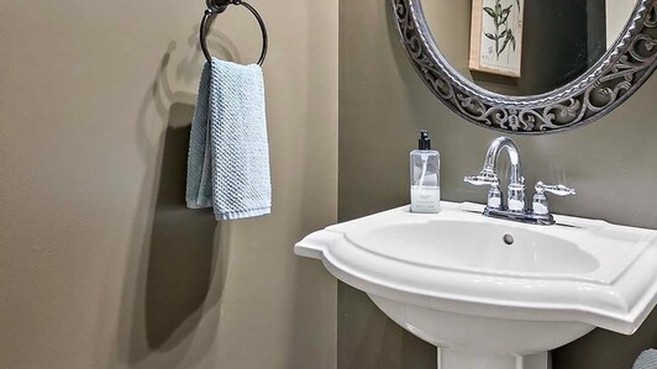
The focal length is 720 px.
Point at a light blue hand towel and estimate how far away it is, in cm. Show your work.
Position in the image: (230, 143)
Opposite edges: (229, 63), (230, 217)
Apparent span = √((230 - 229)² + (217 - 63)²) = 154 px
Real span ≈ 29.1 cm
Distance from the camera = focal length · real span / apparent span = 720 · 29.1 / 154 = 136.1 cm
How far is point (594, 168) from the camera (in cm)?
137.7
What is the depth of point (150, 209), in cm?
132.6
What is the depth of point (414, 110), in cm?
160.9
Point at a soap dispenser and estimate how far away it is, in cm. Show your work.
Position in the image: (424, 177)
Opposite edges: (424, 128), (425, 214)
Apparent span = √((425 - 424)² + (214 - 128)²) = 86 px
Real span ≈ 17.4 cm
Distance from the camera = focal length · real span / apparent span = 720 · 17.4 / 86 = 145.7 cm
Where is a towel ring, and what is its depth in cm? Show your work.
Position in the image: (220, 8)
Opposite edges: (206, 6), (268, 42)
Apparent span = √((268 - 206)² + (42 - 6)²) = 72 px
Real span ≈ 13.9 cm
Distance from the camera = focal length · real span / apparent span = 720 · 13.9 / 72 = 139.0 cm
